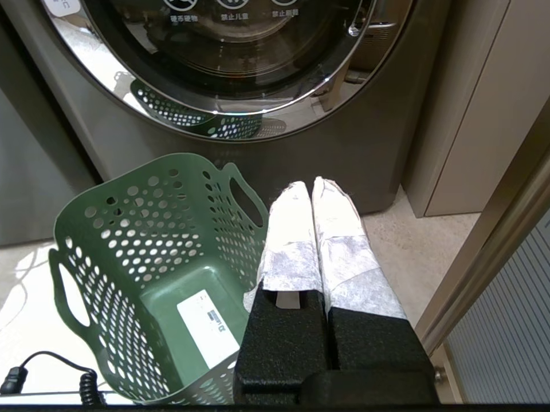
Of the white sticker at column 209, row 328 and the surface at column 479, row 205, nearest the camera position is the white sticker at column 209, row 328.
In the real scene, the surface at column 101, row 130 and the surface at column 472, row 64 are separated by 63.6 centimetres, point to point.
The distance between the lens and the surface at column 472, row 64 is 58.6 centimetres.
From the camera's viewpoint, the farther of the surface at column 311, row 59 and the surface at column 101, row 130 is the surface at column 101, row 130.
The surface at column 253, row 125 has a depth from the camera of 64.2 centimetres.
